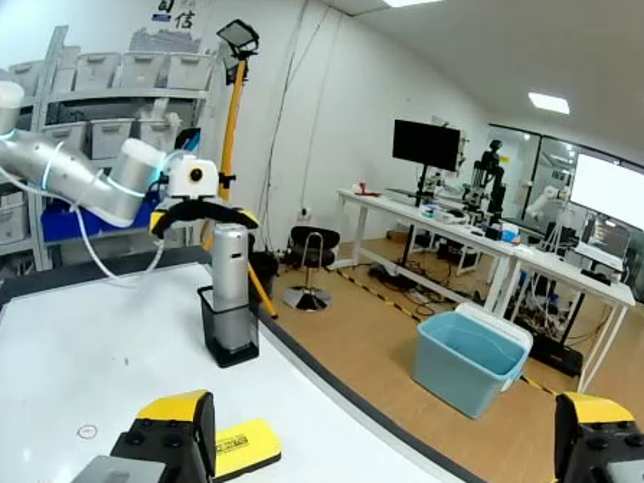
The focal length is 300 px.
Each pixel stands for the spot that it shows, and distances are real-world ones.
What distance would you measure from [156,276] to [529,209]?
2.980 metres

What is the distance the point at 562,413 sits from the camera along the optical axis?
62mm

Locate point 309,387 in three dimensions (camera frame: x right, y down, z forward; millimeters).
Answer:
(-25, 201, 392)

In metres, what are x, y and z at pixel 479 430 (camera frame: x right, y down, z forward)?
(0.711, 0.905, 1.099)

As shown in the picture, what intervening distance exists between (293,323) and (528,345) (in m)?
1.447

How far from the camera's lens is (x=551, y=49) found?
6.312 feet

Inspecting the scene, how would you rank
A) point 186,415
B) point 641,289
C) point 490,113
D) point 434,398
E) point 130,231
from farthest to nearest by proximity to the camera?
point 490,113 → point 641,289 → point 130,231 → point 434,398 → point 186,415

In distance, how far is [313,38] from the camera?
2546mm

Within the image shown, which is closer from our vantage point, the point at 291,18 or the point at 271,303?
the point at 271,303

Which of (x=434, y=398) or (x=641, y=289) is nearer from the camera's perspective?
(x=434, y=398)

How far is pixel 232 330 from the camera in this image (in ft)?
1.307

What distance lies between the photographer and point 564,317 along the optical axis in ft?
6.747

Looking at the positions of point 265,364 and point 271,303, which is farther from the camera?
point 271,303

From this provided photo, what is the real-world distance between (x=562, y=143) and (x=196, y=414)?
20.040 feet

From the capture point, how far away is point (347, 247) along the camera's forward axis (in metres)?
3.445

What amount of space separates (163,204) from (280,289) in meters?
2.003

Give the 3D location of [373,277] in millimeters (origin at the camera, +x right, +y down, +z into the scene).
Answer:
(484, 337, 2807)

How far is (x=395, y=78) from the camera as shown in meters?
3.338

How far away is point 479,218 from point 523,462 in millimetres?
2058

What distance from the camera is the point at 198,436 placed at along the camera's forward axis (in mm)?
72

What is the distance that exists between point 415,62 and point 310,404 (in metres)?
4.231

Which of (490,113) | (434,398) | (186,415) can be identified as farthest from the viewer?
(490,113)

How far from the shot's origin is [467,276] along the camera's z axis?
10.507 ft
